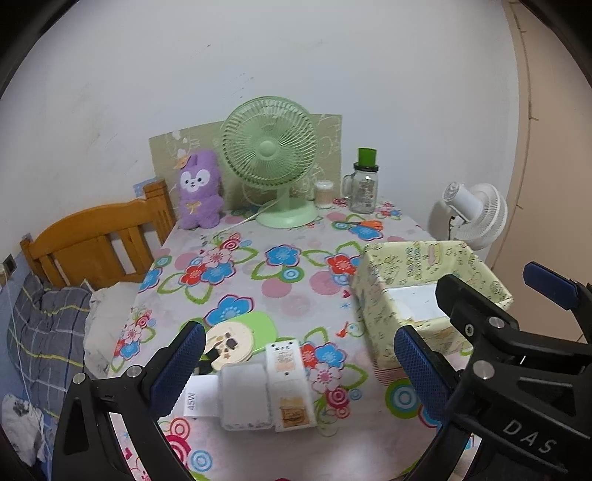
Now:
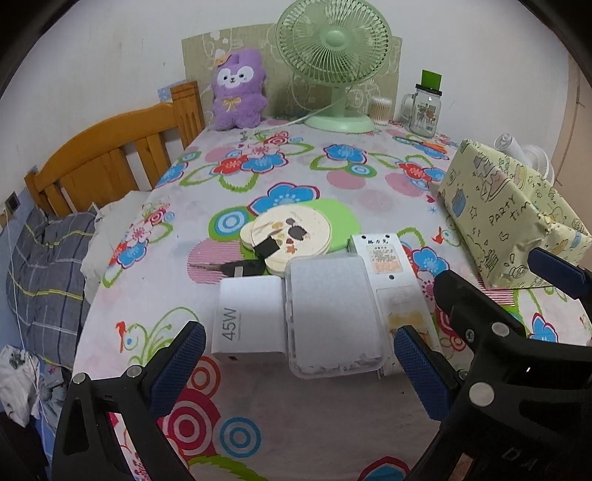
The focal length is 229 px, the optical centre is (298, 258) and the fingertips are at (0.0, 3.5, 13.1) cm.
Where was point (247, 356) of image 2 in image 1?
[202, 418]
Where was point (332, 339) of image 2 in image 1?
[242, 411]
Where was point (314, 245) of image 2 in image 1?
[240, 353]
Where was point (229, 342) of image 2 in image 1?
[192, 411]
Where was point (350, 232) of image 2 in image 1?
[267, 340]
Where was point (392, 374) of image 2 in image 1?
[281, 431]
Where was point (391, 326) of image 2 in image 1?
[280, 404]
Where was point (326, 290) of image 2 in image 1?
[240, 385]
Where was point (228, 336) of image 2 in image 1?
[190, 408]
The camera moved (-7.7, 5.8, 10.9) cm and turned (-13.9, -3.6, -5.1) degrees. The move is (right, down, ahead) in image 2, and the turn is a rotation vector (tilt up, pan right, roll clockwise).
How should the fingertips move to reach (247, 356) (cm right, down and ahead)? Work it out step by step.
Match in image 1: (202, 418)
Lens distortion: too large to triangulate
Depth by eye: about 12.7 cm
Right of the camera: about -3.1 cm
Down from the camera: about 5.9 cm
From the fingertips = (right, down, depth) - fingertips = (-3.1, 5.9, 12.7) - (0.0, 3.5, 13.1) = (-3.1, 2.4, -0.4) cm
Between the fingers? no
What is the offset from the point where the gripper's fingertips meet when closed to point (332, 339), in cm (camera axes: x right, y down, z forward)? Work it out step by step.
Match in image 1: (242, 411)
Lens distortion: too large to triangulate
Depth by eye: about 12.4 cm
Right of the camera: about 2.0 cm
Down from the camera: about 4.6 cm
From the fingertips = (right, down, depth) - fingertips = (2.0, 4.6, 12.4) - (0.0, 3.5, 13.1) = (2.0, 1.1, -0.7) cm
Between the fingers? yes
